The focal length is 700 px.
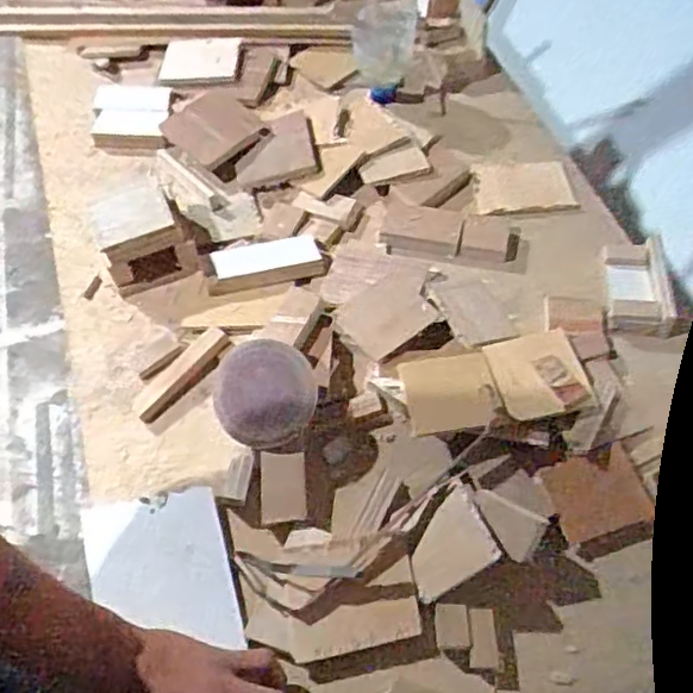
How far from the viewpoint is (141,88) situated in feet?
2.471

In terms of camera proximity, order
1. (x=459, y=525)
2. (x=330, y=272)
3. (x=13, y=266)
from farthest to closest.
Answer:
(x=13, y=266), (x=330, y=272), (x=459, y=525)

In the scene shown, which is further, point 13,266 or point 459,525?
point 13,266

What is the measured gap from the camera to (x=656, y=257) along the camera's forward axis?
0.607 m

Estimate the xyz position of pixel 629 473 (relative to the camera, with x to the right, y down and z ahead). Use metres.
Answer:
(0.213, 0.096, 0.527)

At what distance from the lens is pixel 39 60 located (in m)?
0.801

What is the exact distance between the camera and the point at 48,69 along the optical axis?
0.789 m

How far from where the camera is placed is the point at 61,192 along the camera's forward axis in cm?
67.1

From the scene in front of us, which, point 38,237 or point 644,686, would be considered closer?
point 644,686

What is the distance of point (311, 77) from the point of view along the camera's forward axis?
0.804 metres

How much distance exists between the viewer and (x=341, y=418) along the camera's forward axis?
569mm

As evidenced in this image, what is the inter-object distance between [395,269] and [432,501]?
22.1cm

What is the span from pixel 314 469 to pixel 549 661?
0.215 m

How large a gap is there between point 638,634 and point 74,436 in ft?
4.046

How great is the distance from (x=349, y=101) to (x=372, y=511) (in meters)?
0.433

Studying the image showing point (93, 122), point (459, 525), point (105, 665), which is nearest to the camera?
point (105, 665)

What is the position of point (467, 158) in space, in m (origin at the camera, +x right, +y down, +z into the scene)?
(0.122, -0.189, 0.704)

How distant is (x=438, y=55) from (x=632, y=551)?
0.536 metres

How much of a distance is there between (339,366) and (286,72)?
40.6 centimetres

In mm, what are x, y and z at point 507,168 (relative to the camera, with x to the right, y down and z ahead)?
(162, -179, 701)

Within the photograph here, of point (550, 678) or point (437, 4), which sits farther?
point (437, 4)

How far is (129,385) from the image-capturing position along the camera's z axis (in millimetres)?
598

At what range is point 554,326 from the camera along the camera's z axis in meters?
0.586
